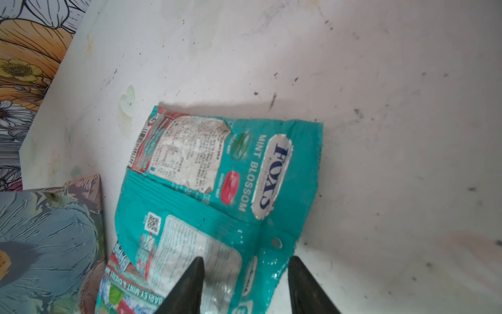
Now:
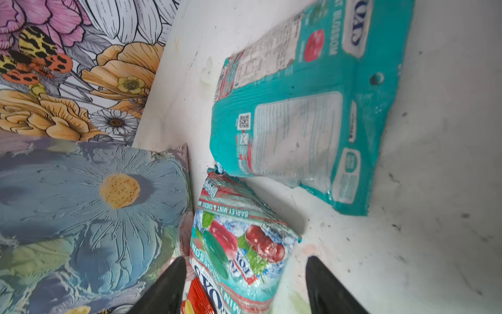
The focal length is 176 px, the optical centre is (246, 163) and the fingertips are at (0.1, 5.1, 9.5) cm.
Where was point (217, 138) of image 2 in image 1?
[120, 221]
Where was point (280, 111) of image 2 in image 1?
[188, 236]
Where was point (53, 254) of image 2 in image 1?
out of view
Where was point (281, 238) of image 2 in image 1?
out of view
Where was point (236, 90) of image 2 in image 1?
[151, 176]
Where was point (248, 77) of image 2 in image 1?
[166, 171]
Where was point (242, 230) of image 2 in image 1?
out of view
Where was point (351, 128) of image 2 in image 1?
[247, 283]
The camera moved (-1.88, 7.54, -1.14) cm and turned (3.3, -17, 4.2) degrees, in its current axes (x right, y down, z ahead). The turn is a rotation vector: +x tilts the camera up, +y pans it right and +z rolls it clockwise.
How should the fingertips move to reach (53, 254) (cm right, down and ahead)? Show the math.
In image 1: out of view, so can't triangulate
Depth ≈ 15.7 cm
Right of the camera ≈ -17.3 cm
Down from the camera ≈ 7.5 cm
From the fingertips = (right, down, depth) - fingertips = (-17.3, 7.5, 15.7) - (0.1, 5.1, 9.5) = (-17.4, 2.4, 6.2) cm
If I closed now, would that point be between the fingertips? no
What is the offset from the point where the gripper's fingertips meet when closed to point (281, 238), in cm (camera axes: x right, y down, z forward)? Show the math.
In image 1: out of view, so can't triangulate
Depth ≈ 13.7 cm
Right of the camera ≈ 2.8 cm
Down from the camera ≈ 5.4 cm
From the fingertips = (right, down, depth) - fingertips = (2.8, 5.4, 13.7) - (0.1, 5.1, 9.5) = (2.7, 0.3, 4.2) cm
If I closed now, would that point be between the fingertips? no
